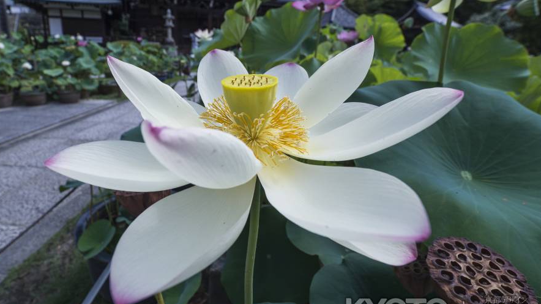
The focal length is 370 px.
1. Less than 9.1 cm between the lens and the white lotus flower at (253, 154)?
[A] No
[B] Yes
[A] No
2. Would you say the surface at (467, 254) is behind the surface at (450, 154), depth-wise, from the camera's view?
[A] No
[B] Yes
[A] No
3. Tell me how far it is between the surface at (450, 154) and the white lotus flower at (253, 154).
[A] 39 cm
[B] 10 cm
[C] 79 cm
[D] 20 cm
[D] 20 cm
4. Measure the surface at (139, 271) to the petal with pink tip at (346, 202), straight line.
[A] 11 cm
[B] 21 cm
[C] 40 cm
[D] 6 cm
[A] 11 cm
5. how far between the surface at (179, 244) and the surface at (467, 254)
[A] 16 cm
[B] 10 cm
[A] 16 cm
6. Find the distance between the petal with pink tip at (346, 202) and the camera.
[A] 31 cm
[B] 74 cm
[C] 48 cm
[D] 20 cm
[D] 20 cm
